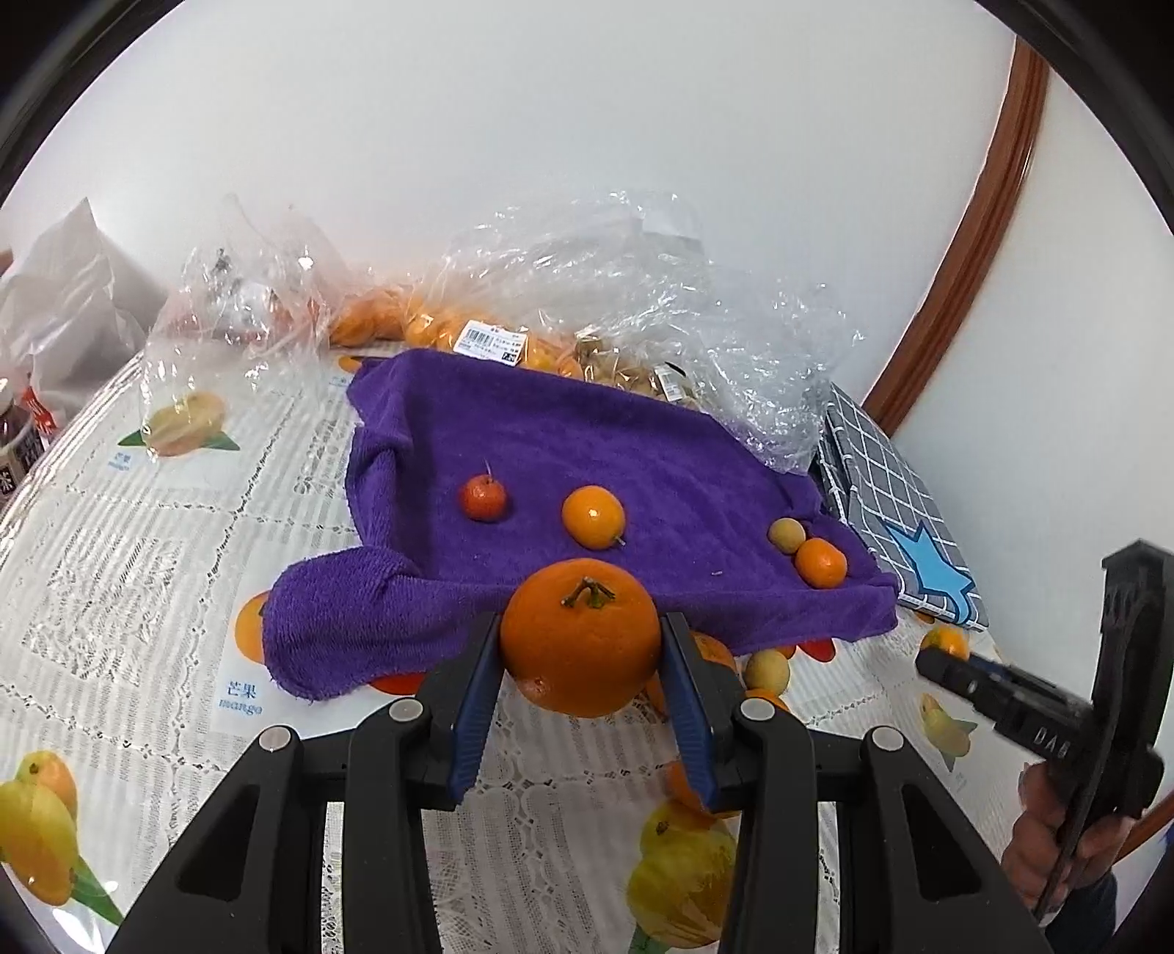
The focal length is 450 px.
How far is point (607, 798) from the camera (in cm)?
14.1
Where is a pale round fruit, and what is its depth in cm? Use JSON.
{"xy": [786, 533], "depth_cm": 30.2}
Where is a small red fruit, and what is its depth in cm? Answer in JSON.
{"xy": [483, 497], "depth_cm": 21.7}
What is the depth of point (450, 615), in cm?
14.4
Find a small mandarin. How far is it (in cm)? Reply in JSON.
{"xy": [821, 561], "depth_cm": 27.5}
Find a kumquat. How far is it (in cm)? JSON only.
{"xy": [593, 516], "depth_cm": 22.7}
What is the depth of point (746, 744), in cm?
7.1
